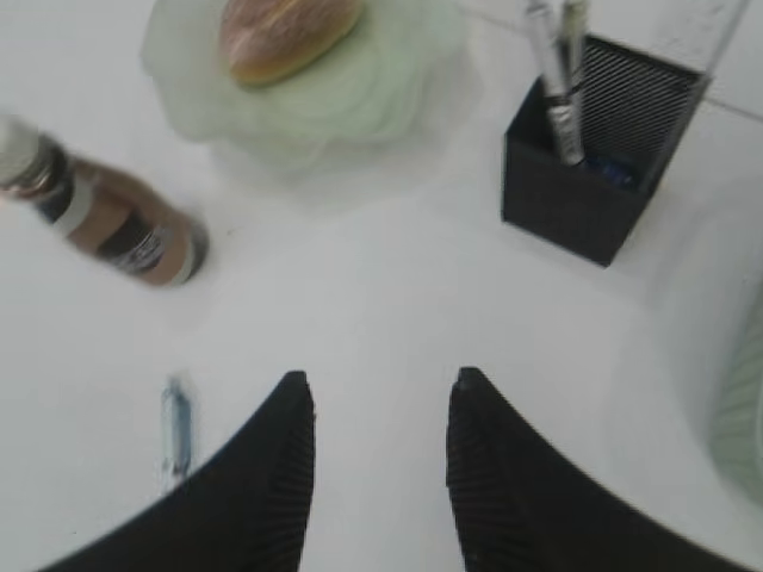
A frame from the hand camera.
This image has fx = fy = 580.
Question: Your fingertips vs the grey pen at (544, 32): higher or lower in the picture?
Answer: lower

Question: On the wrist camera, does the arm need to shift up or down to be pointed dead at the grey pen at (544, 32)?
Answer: up

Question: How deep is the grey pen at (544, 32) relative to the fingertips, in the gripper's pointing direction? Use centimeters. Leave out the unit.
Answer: 17.9

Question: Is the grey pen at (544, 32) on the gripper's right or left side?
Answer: right

